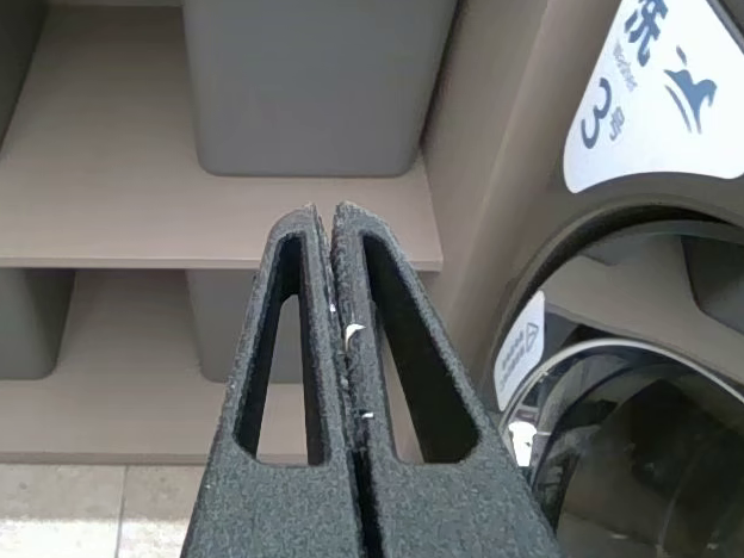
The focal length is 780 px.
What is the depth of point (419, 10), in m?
0.67
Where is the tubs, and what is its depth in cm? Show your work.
Pixel: (321, 26)
Opposite edges: (185, 30), (447, 37)
Apparent size = sqrt((447 - 185)**2 + (37 - 30)**2) = 262 px
True size ~ 23.3 cm
Distance = focal length * true size / apparent size = 780 * 23.3 / 262 = 69.4 cm
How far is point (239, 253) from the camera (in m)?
0.76
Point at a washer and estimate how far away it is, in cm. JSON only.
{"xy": [690, 491], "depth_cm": 36.2}
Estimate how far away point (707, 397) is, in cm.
34.6
